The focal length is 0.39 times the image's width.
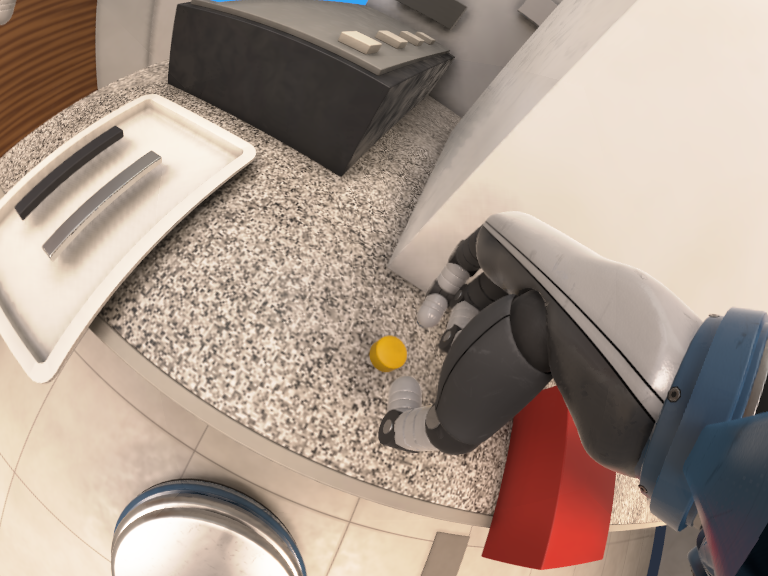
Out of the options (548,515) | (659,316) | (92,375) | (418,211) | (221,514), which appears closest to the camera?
(659,316)

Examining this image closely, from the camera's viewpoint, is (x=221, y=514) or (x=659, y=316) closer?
(x=659, y=316)

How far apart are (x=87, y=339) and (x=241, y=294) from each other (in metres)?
1.067

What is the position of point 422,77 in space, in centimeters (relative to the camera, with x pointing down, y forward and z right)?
(-33.6, 38.7, 6.1)

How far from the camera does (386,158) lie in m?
0.434

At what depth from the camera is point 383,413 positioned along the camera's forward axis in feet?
0.811

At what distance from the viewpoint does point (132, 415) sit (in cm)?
67.3

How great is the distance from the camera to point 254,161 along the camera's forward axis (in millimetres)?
311

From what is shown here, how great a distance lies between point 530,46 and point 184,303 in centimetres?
57.0

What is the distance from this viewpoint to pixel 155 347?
18.1 cm

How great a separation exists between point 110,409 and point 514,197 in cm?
121.4

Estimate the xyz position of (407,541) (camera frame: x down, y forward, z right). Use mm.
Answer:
(1014, 876, 94)

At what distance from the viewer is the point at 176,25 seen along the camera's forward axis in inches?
8.74

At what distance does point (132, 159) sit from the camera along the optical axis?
22.8cm

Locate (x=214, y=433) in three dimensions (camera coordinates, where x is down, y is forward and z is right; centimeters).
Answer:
(48.9, 79.8, -56.9)

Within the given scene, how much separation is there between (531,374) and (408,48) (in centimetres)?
50.0

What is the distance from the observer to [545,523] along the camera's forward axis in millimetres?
181

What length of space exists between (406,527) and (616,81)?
1348mm

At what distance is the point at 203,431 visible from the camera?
782mm

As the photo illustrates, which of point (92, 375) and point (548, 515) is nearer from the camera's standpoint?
point (548, 515)

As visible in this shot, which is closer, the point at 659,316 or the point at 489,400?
the point at 659,316

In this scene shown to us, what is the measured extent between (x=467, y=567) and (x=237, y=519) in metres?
1.081

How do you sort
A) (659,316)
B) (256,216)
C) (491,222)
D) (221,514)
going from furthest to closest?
1. (221,514)
2. (256,216)
3. (491,222)
4. (659,316)
